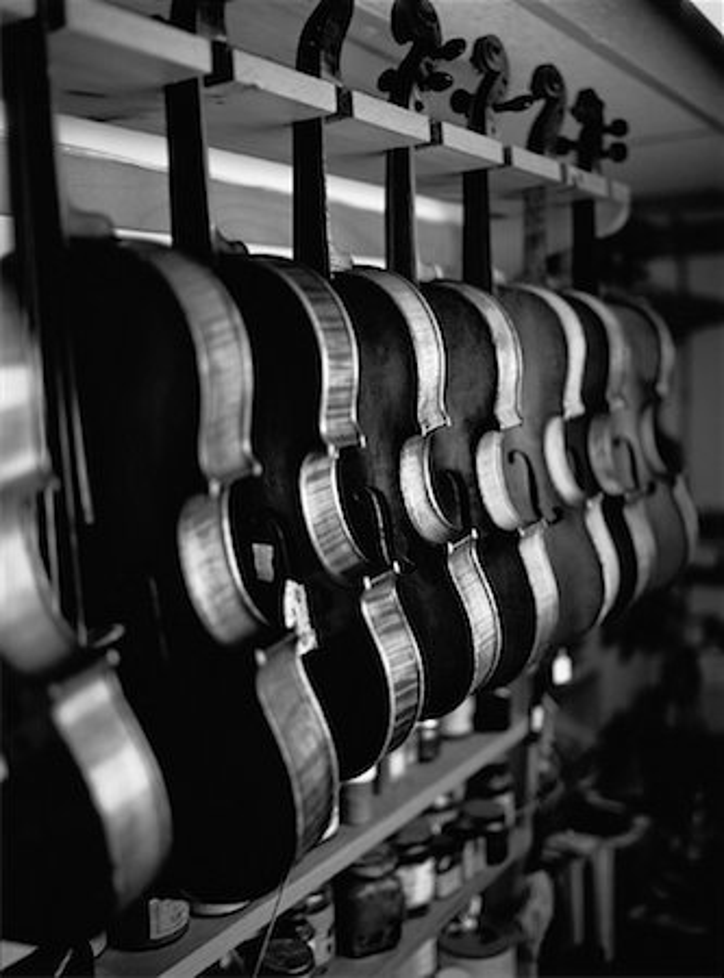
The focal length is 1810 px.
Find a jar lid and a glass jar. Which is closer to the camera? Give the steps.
Jar lid: at (477, 942), depth ≈ 189.0 cm
Glass jar: at (368, 905), depth ≈ 162.2 cm
Depths: 162.2 < 189.0
Closer to the camera: glass jar
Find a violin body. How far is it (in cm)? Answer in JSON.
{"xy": [172, 568], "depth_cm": 107.9}
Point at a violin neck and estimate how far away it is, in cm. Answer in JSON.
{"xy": [188, 168], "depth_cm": 117.2}
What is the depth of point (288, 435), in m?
1.195
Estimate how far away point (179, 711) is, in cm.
109.9
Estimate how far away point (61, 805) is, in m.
1.013
